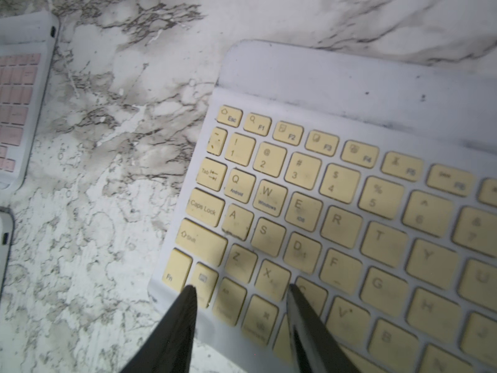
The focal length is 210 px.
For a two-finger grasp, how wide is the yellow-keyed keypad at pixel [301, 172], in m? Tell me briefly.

0.013 metres, roughly.

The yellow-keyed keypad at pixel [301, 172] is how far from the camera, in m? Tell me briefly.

Roughly 0.093 metres from the viewpoint.

